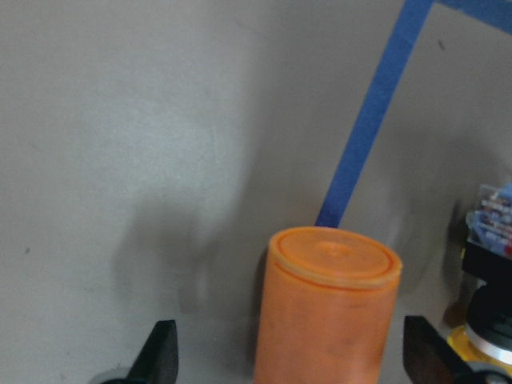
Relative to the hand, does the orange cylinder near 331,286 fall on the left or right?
right
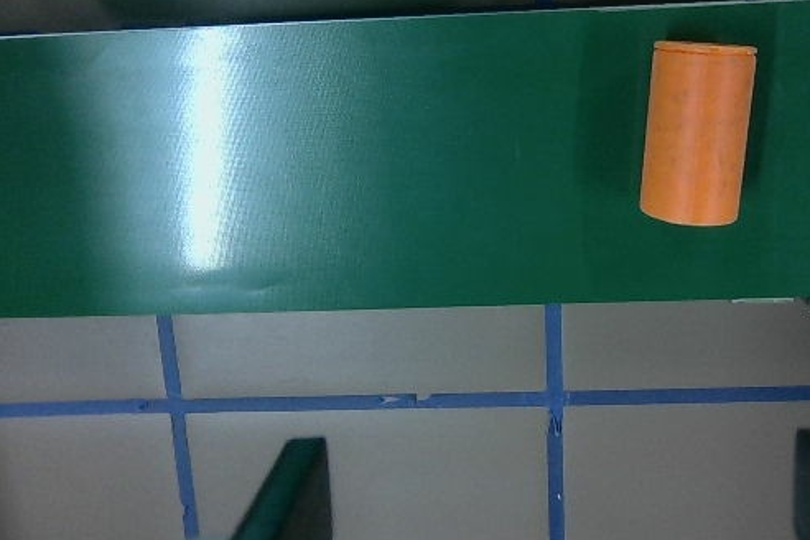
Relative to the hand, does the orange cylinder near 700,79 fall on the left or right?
right
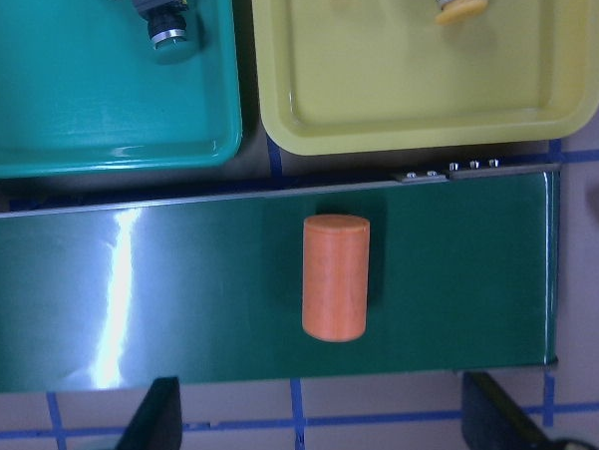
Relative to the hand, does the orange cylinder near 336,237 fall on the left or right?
right
